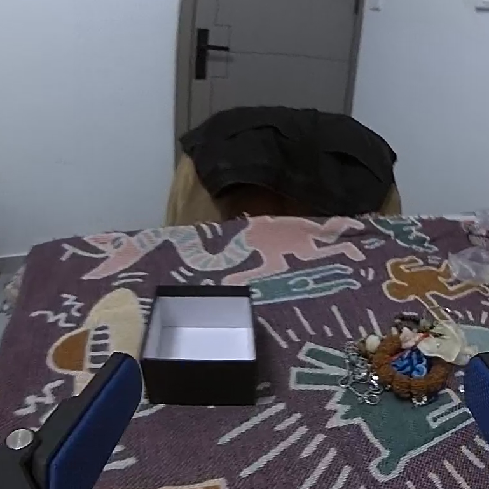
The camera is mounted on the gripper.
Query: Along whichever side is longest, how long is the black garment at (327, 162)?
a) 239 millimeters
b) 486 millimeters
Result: b
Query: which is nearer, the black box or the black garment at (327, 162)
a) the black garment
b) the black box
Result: b
